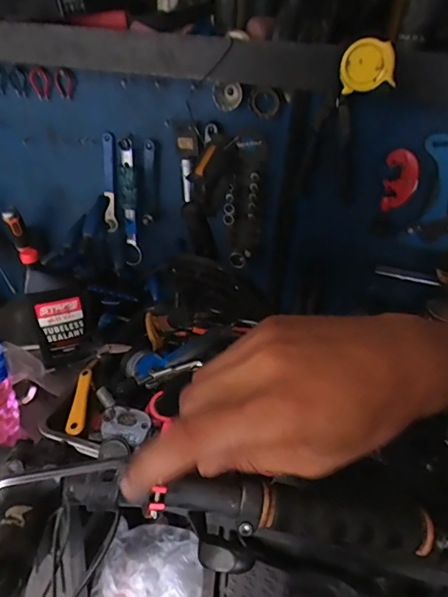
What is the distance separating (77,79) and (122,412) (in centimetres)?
72.9

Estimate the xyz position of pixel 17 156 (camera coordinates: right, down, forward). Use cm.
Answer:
(-42.6, -29.2, 94.6)

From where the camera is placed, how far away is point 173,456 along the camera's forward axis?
202 mm

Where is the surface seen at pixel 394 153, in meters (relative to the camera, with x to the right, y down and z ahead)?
(0.276, -0.234, 0.743)

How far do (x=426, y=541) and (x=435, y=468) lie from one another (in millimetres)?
528

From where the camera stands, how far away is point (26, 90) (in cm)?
86.7

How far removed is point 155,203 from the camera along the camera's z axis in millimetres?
911

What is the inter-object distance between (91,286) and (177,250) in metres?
0.218

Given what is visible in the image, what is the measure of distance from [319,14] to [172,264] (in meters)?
0.380

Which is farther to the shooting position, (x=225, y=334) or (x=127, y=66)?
(x=225, y=334)

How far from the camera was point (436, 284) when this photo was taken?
81.3 centimetres

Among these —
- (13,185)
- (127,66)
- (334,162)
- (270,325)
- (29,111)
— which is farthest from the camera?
(13,185)

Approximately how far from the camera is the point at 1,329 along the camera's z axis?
1151mm

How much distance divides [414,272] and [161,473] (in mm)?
735

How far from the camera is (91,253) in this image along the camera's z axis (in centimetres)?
94.9

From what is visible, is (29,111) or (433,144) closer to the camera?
(433,144)

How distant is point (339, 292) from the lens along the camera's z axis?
91.7 cm

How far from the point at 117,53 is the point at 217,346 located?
0.482 meters

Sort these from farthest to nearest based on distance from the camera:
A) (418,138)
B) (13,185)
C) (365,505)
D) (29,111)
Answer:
1. (13,185)
2. (29,111)
3. (418,138)
4. (365,505)

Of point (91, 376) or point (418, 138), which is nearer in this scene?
point (418, 138)

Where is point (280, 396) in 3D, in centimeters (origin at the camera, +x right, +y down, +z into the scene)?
(2.5, 4.4, 20.6)

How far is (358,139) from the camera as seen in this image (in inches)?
29.39

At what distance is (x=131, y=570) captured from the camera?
108.8 centimetres
